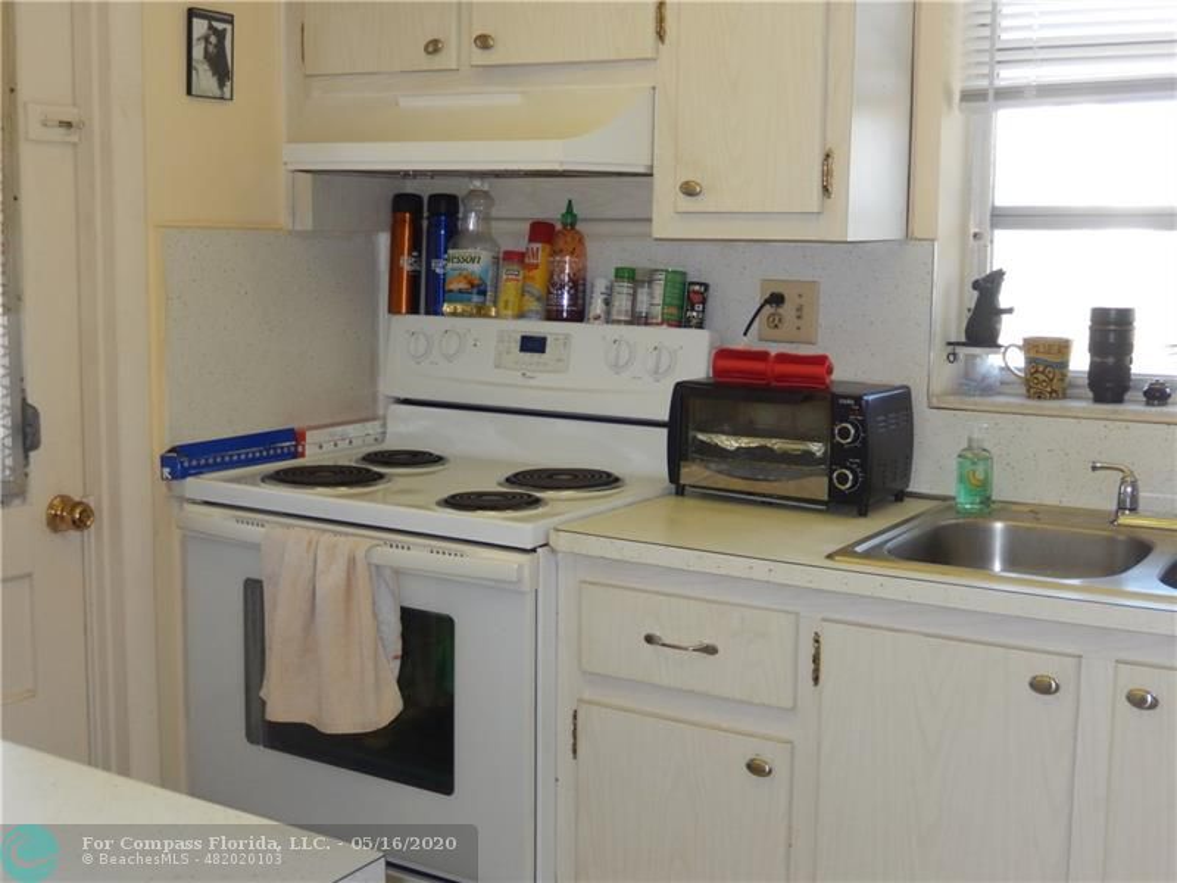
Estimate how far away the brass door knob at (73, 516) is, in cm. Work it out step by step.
Endpoints: (45, 513), (95, 513)
True size ≈ 8.6 cm
Size in the image = 95 − 45 = 50 px
Focal length ≈ 1530 px
Depth = focal length × true size / size in the image = 1530 × 8.6 / 50 = 263.2 cm
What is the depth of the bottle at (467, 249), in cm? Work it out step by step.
Endpoints: (476, 182), (468, 316)
True size ≈ 26.9 cm
Size in the image = √((476 − 468)² + (316 − 182)²) = 134 px
Depth = focal length × true size / size in the image = 1530 × 26.9 / 134 = 307.1 cm
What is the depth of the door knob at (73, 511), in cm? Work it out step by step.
Endpoints: (45, 513), (95, 513)
True size ≈ 8.6 cm
Size in the image = 95 − 45 = 50 px
Depth = focal length × true size / size in the image = 1530 × 8.6 / 50 = 263.2 cm
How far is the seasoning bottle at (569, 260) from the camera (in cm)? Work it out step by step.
Endpoints: (570, 199), (565, 322)
True size ≈ 23.6 cm
Size in the image = √((570 − 565)² + (322 − 199)²) = 123 px
Depth = focal length × true size / size in the image = 1530 × 23.6 / 123 = 293.6 cm
